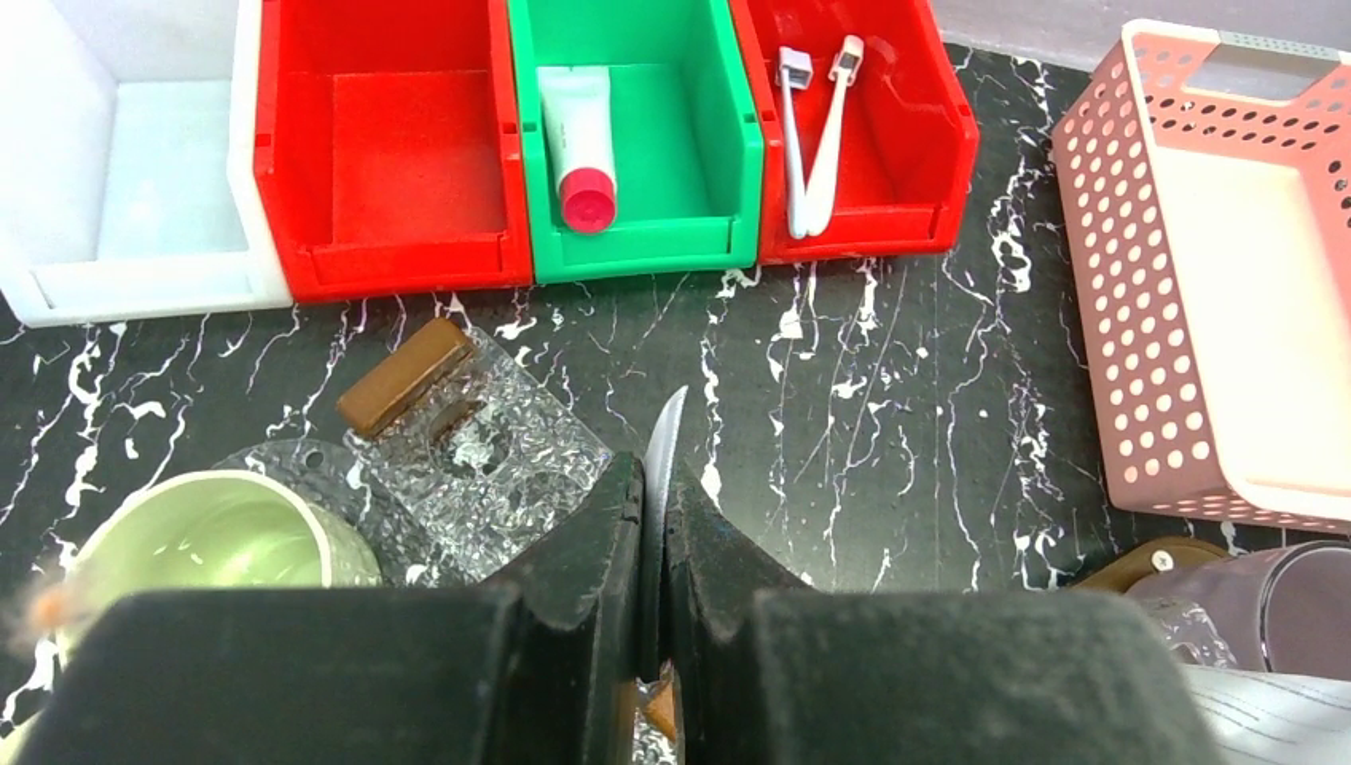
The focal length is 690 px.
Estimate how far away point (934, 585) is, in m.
0.357
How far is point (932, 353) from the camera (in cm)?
40.6
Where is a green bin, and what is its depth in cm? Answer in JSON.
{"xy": [663, 40], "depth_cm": 43.9}
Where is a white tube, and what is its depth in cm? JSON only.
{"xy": [574, 86], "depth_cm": 41.5}
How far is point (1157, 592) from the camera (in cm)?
30.3
